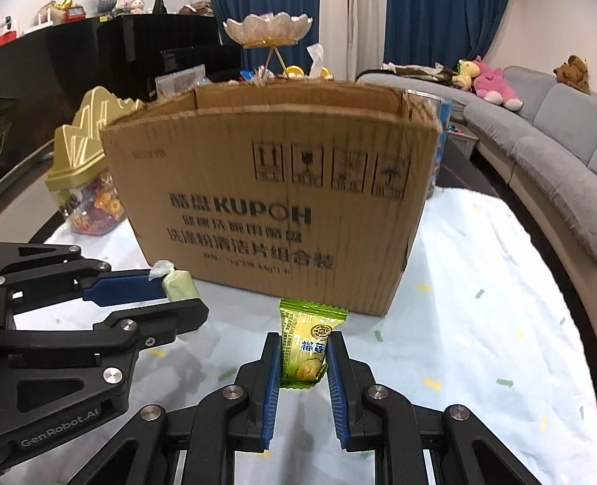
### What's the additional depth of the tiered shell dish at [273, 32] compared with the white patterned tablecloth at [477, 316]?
roughly 24.1 centimetres

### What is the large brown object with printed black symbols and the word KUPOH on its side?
A cardboard box.

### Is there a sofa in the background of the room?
Yes, there is a grey sofa in the background.

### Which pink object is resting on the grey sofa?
A pink plush toy is resting on the grey sofa.

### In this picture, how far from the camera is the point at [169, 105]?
roughly 23.2 centimetres

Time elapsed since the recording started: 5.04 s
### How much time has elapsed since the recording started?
5.04 s have elapsed since the recording started.

